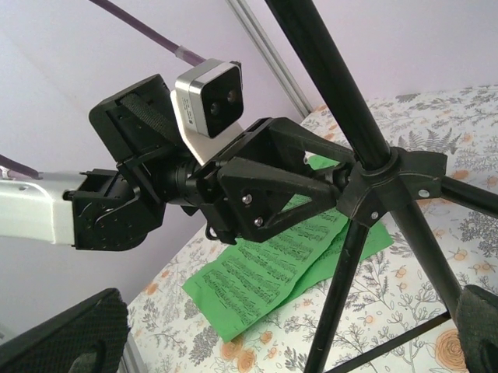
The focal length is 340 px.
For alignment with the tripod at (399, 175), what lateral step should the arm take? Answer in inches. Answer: 2.3 in to the right
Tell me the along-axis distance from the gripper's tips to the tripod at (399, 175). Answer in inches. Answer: 4.2 in
